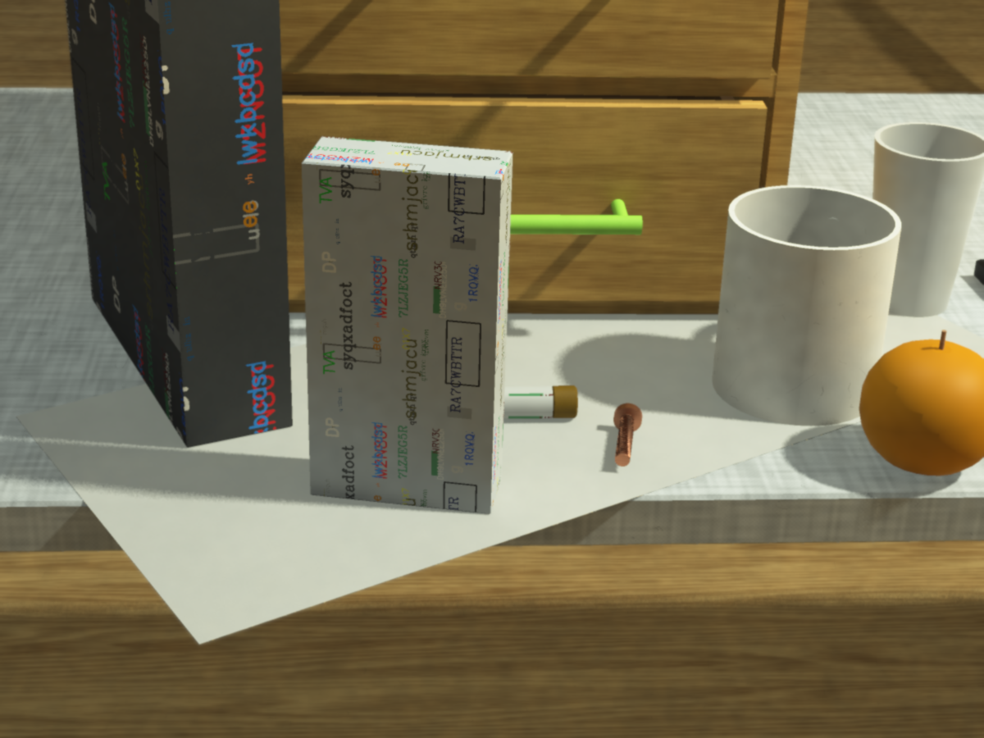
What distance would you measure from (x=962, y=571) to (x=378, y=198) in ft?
5.350

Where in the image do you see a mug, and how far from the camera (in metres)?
[803,302], 0.875 metres

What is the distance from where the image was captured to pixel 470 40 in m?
0.932

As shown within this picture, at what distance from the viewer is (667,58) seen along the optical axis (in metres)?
0.942

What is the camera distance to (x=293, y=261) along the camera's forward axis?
3.242 ft

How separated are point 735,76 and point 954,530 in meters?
0.282

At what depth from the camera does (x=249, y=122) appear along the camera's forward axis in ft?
2.644

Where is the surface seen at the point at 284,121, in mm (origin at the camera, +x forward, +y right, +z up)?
(949, -117, 140)

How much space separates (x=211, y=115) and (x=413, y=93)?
46.5 cm

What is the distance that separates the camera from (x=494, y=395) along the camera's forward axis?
2.593 feet

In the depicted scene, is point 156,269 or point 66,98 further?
point 66,98

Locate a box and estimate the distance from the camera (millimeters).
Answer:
(406, 321), 778 millimeters

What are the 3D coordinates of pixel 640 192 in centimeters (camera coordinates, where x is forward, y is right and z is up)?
(97.8, 8.7, 10.3)

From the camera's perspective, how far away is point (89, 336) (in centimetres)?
98.1

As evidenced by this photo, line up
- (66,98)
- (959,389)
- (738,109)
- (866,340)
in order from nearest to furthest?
1. (959,389)
2. (866,340)
3. (738,109)
4. (66,98)

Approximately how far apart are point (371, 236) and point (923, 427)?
290 millimetres

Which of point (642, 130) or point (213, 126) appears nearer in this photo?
point (213, 126)

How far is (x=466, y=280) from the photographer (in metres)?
0.764

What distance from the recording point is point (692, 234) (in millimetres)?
992
